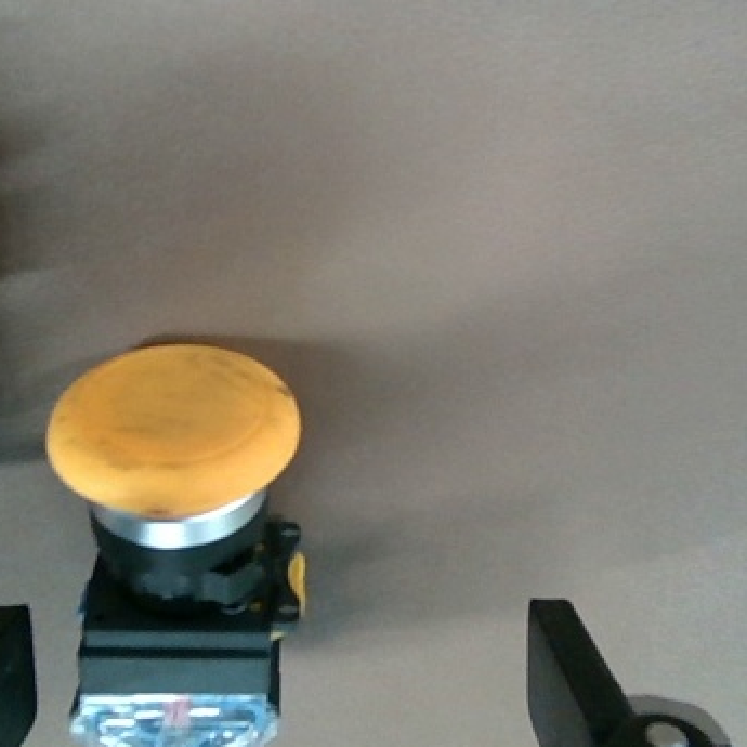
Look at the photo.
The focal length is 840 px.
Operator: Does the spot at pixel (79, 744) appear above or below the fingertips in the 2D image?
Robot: In the 2D image, the spot at pixel (79, 744) is below the fingertips.
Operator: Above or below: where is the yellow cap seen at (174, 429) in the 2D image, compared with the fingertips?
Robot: The yellow cap seen at (174, 429) appears above the fingertips in the 2D image.
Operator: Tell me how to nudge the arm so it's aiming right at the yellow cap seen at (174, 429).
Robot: 1.4 cm left and 4.7 cm up, then it's aligned.
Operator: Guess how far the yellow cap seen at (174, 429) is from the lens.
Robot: Close to 12.6 cm.
